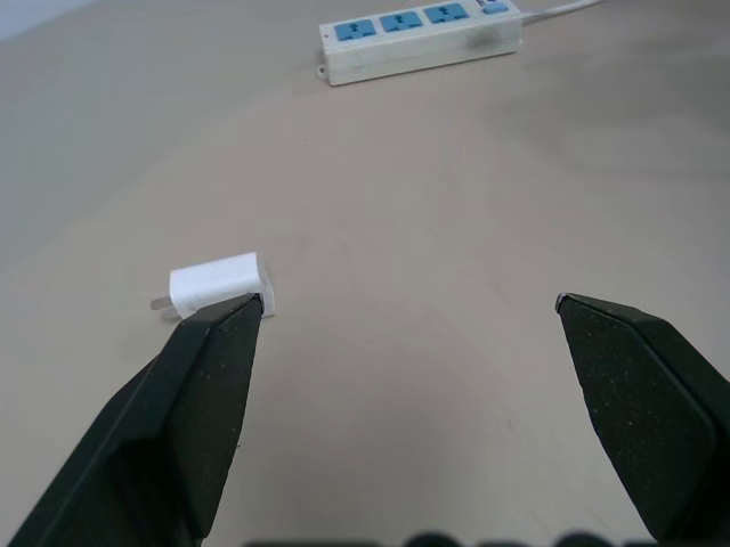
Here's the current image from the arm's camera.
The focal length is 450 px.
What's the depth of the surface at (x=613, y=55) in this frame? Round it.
Estimated at 0.37 metres.
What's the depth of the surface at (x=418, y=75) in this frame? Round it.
Estimated at 0.38 metres.
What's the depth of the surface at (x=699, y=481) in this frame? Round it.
Estimated at 0.06 metres.
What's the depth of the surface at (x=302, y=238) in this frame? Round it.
Estimated at 0.28 metres.
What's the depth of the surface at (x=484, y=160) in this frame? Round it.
Estimated at 0.31 metres.
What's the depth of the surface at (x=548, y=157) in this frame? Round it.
Estimated at 0.31 metres.
